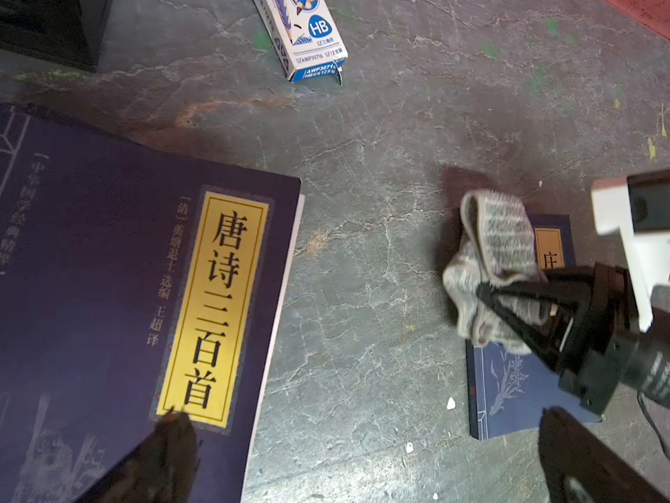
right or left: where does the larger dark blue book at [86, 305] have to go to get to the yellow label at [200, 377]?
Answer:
Right.
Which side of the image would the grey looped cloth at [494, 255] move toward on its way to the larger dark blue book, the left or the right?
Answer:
Left.
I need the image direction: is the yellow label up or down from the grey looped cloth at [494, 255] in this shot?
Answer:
Down.
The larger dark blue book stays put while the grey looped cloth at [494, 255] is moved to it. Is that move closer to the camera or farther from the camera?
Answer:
Closer.
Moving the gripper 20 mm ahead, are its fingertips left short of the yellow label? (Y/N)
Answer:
Y.
